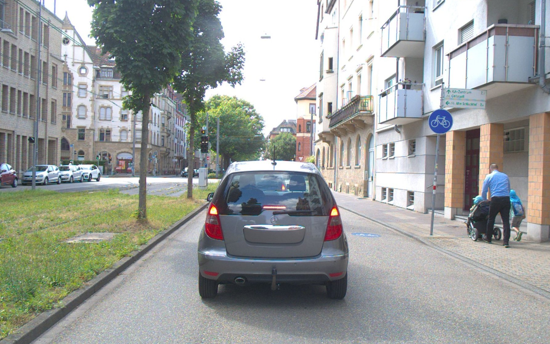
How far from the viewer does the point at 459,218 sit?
16154 millimetres

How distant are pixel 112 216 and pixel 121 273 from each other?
7.28 metres

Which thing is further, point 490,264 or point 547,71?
point 547,71

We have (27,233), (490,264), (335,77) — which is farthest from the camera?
(335,77)

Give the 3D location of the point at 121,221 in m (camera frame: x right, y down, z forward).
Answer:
(-3.87, 1.18, 12.55)

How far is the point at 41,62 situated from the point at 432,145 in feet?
128

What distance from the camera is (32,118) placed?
4412 centimetres

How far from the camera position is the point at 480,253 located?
32.7 feet

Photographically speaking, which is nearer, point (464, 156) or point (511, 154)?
point (511, 154)

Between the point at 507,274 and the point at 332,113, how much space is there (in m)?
33.3

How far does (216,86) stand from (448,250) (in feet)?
42.3

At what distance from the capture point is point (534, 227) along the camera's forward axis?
38.0 ft

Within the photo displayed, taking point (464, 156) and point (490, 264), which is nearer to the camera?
point (490, 264)

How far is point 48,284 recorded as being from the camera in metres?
5.90

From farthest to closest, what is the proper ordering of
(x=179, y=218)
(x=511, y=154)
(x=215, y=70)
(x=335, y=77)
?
(x=335, y=77) > (x=215, y=70) > (x=511, y=154) > (x=179, y=218)

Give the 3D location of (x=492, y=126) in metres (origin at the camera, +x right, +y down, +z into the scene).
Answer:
(6.04, -1.21, 13.83)

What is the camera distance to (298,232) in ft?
17.9

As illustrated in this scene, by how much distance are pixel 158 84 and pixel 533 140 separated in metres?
8.94

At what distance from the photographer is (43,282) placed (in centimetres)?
582

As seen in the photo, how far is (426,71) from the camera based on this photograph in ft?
62.7

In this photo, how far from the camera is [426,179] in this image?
748 inches

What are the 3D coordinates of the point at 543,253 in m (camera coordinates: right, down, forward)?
(5.18, 1.50, 9.61)

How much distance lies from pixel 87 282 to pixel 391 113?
15.9 meters
